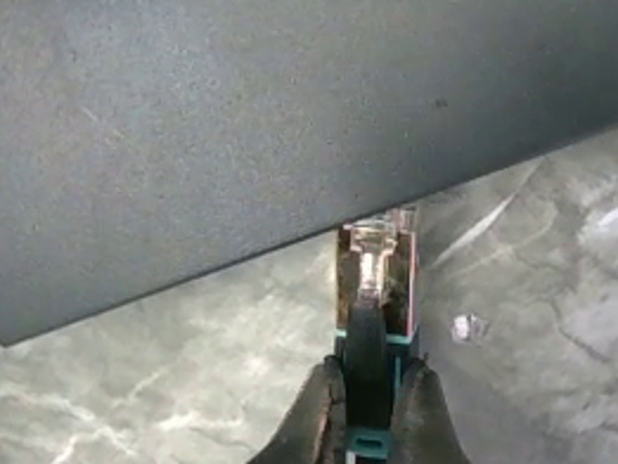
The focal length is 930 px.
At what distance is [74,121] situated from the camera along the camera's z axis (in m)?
0.135

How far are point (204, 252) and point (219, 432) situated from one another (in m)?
0.042

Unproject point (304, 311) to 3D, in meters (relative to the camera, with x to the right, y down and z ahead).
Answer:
(-0.001, 0.013, 0.155)

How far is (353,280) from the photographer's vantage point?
0.139 metres

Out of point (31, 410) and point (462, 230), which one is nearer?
point (462, 230)

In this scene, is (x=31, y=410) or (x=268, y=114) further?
(x=31, y=410)

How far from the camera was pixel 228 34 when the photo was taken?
12.7 cm

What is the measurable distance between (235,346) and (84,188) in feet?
0.126

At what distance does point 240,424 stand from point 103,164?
0.053 meters

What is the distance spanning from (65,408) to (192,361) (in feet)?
0.085

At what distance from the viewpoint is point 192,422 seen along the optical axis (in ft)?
0.538

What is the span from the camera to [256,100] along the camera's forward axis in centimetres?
12.9

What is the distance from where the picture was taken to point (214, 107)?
0.130 m

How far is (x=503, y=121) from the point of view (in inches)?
4.81

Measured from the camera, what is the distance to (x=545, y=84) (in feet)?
0.394

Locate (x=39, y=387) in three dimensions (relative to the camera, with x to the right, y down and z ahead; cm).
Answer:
(-4.7, 2.7, 16.9)

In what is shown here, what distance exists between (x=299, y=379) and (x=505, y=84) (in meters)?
0.064

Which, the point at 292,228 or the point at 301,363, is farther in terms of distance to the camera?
the point at 301,363

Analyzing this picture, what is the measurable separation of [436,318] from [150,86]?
0.057 meters

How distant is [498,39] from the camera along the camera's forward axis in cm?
12.0

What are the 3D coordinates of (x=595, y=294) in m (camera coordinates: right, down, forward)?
(0.046, 0.010, 0.144)
